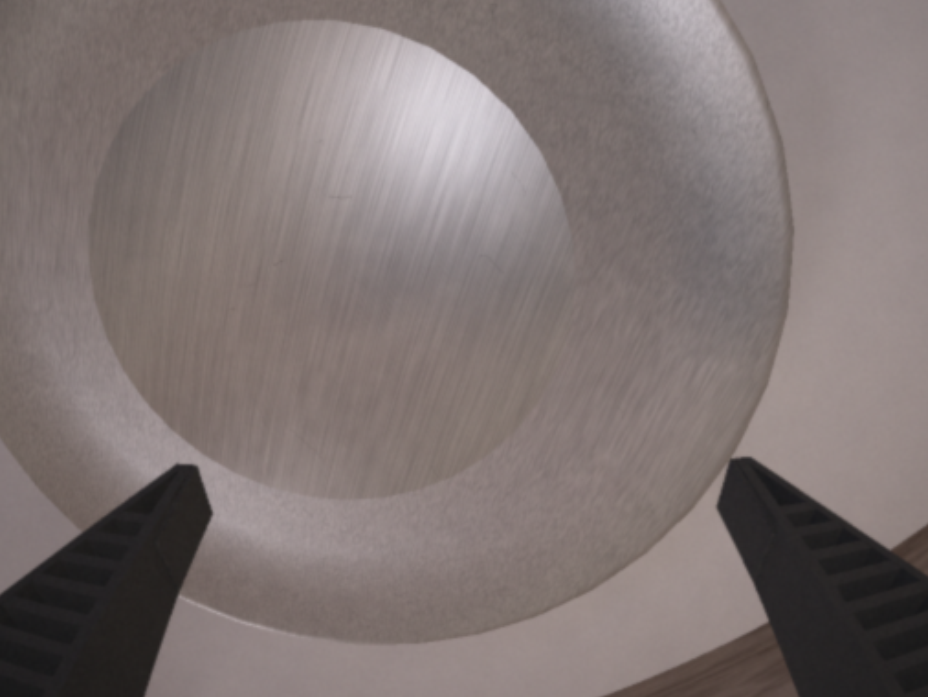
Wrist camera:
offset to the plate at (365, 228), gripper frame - Left 2.4cm; up 3.4cm; forward 6.4cm
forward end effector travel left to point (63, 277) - 6.4cm
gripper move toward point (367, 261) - Left 2.5cm; up 2.5cm; forward 6.4cm
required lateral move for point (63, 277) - Left
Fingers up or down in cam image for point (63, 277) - Up
